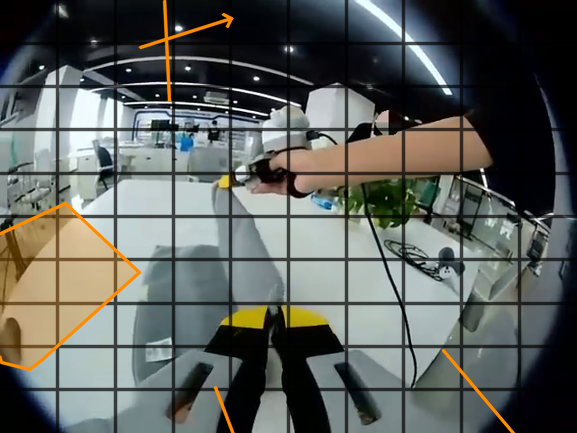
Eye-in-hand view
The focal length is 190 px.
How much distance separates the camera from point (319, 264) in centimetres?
49.1
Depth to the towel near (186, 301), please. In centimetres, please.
27.6
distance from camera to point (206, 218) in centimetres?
60.3
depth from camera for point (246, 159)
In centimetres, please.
286.2
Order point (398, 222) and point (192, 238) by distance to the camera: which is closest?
point (192, 238)
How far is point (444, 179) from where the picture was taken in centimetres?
424.0
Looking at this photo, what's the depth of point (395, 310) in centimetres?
35.1
